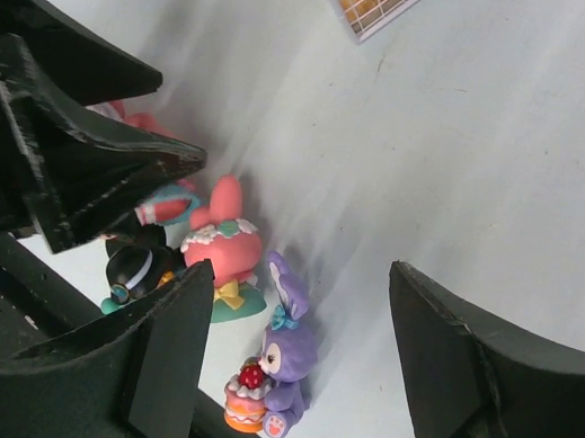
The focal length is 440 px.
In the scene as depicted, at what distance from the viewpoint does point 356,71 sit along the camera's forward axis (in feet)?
0.800

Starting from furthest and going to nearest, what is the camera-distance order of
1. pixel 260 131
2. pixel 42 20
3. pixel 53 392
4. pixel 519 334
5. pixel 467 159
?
pixel 260 131 > pixel 467 159 > pixel 42 20 > pixel 519 334 > pixel 53 392

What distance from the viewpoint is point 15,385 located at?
0.049 m

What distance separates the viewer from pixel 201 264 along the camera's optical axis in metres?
0.138

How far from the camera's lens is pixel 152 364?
9.2 centimetres

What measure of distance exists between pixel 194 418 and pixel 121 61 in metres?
0.219

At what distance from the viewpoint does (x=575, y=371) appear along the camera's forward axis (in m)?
0.056

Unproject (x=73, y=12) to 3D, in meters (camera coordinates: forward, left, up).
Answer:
(0.313, 0.155, 0.146)

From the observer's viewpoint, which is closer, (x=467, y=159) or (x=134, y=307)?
(x=134, y=307)

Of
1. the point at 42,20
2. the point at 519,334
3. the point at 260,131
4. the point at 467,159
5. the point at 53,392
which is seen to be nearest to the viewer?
the point at 53,392

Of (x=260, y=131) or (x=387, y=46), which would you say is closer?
(x=387, y=46)

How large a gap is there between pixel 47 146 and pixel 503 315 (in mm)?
217

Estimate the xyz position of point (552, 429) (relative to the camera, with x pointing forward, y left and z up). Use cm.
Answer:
(5.4, -3.3, -2.6)

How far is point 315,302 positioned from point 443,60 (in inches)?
5.84

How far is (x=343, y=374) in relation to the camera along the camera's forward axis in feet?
0.805

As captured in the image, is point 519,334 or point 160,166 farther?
point 160,166

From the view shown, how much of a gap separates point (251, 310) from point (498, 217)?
136 mm

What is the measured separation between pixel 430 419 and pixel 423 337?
0.019 m

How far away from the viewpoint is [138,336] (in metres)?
0.086

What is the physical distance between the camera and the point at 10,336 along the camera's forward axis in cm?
32.7

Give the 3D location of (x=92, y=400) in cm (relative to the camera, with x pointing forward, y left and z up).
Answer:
(6.6, 3.0, -2.7)

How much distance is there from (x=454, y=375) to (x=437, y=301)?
0.022 metres

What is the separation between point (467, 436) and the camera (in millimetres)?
78
